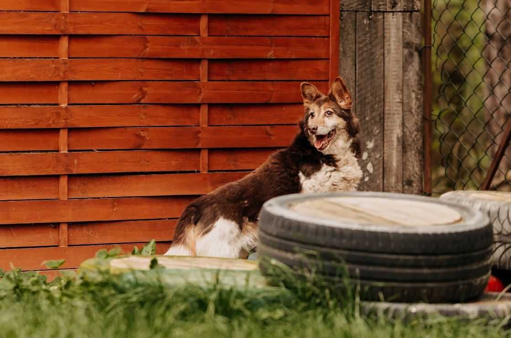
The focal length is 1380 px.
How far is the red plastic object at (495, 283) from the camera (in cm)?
693.0
